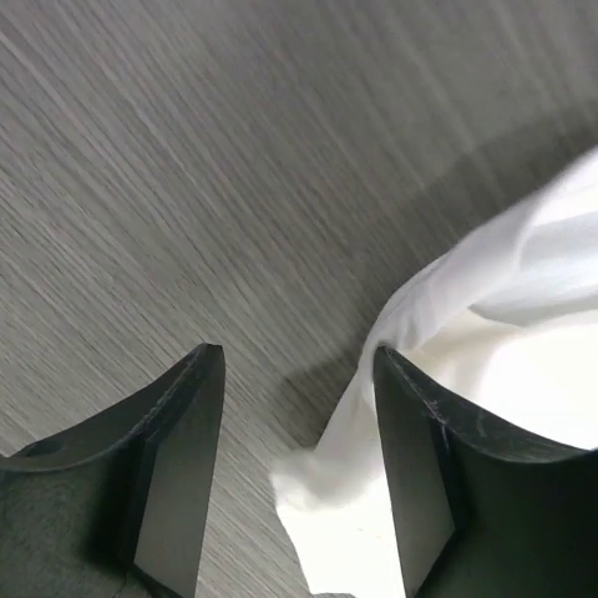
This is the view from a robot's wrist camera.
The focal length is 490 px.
Tell me the sideways offset of the white cloth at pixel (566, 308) relative to the end effector.
(a) right by 9.0 centimeters
(b) left by 9.0 centimeters
a
Estimate how much forward motion is left before the fingertips draw even with the white cloth.
(a) 8.1 centimeters
(b) 4.1 centimeters
(c) 2.1 centimeters
(d) 16.0 centimeters
c
